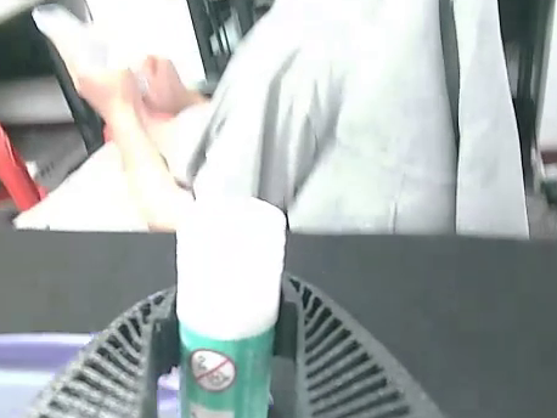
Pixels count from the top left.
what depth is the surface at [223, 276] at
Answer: ~10.7 cm
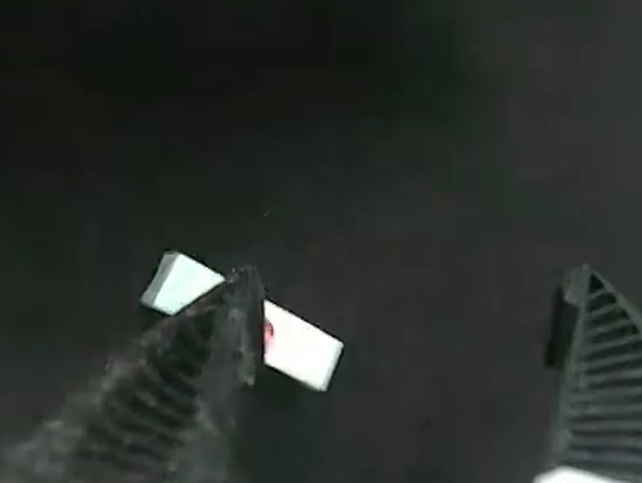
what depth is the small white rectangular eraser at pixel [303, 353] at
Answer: ~21.9 cm
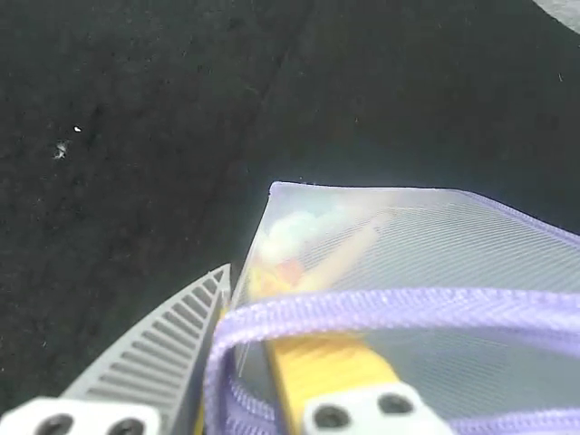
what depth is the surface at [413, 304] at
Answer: ~9.2 cm
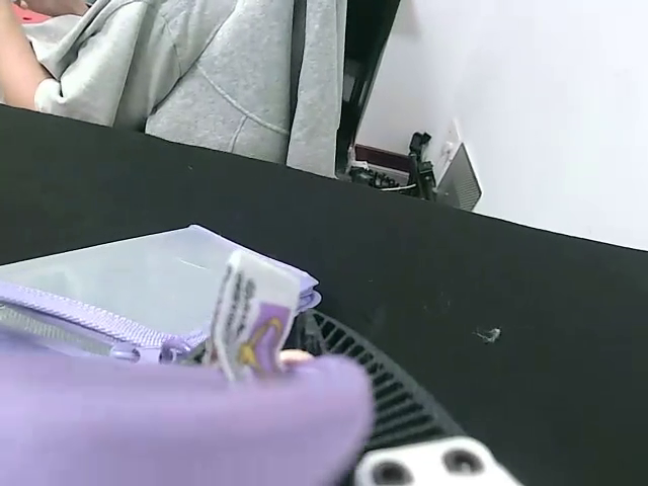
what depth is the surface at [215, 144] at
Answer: ~57.7 cm
